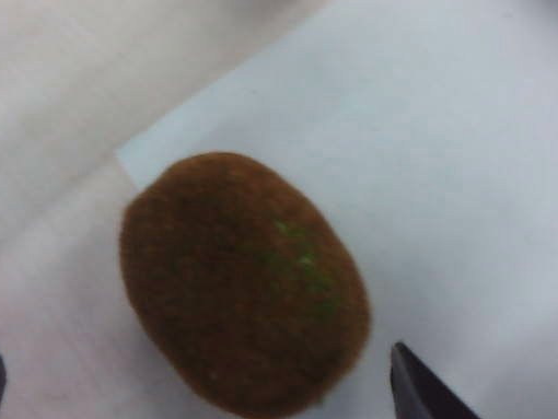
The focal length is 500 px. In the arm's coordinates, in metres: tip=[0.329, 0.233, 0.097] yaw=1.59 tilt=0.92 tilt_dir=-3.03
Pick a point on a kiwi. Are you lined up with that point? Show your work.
Kiwi: pixel (246, 288)
Going straight down, the gripper lands at: (211, 349)
Error right in the image ≈ 0.007 m
Error up in the image ≈ 0.014 m
Image right, in the arm's axes = (cos(yaw), sin(yaw)) = (cos(1.59), sin(1.59)) = (-0.019, 1.000)
Image up, in the arm's axes = (-sin(yaw), cos(yaw)) = (-1.000, -0.019)
Move = error right · image right + error up · image up = 0.007 · (-0.019, 1.000) + 0.014 · (-1.000, -0.019) = (-0.014, 0.007) m
New position = tip + move = (0.329, 0.233) + (-0.014, 0.007) = (0.315, 0.240) m
Distance to move = √((-0.014)² + 0.007²) = 0.016 m
Lined up (within 0.02 m)? 0.016 < 0.02, so yes
